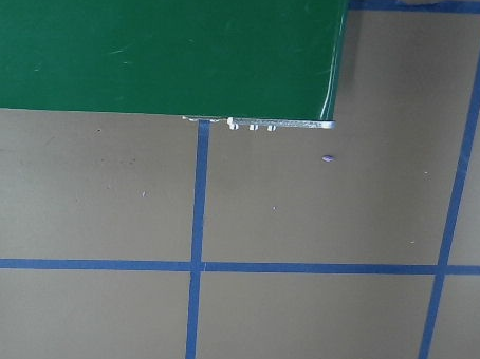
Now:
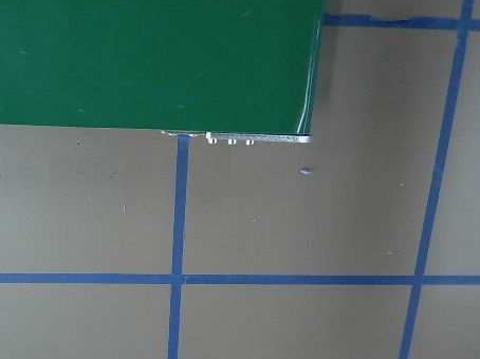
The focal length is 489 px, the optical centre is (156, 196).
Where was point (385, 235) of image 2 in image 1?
[408, 224]
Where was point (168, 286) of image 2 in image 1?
[187, 273]
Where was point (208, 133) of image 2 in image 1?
[230, 119]
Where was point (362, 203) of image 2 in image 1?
[384, 191]
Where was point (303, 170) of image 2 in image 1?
[326, 157]
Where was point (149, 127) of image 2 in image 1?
[170, 112]
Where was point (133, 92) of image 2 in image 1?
[155, 77]
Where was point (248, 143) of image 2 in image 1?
[271, 128]
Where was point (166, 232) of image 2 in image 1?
[186, 219]
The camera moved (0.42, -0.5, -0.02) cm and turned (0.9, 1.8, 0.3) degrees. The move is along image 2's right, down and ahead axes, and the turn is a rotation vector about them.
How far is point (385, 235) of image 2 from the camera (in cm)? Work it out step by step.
In image 1: (408, 224)
Lens distortion: small
With the camera's turn undone = (408, 224) rotated by (-0.9, -1.8, -0.3) degrees = (389, 230)
Shift in y = 230 - 235 = -5 px, too small to triangulate
Depth: about 46.8 cm
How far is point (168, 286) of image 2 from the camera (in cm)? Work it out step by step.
In image 1: (187, 273)
Lens distortion: small
With the camera's turn undone = (187, 273) rotated by (-0.9, -1.8, -0.3) degrees = (172, 281)
Shift in y = 281 - 286 = -5 px, too small to triangulate
Depth: about 47.2 cm
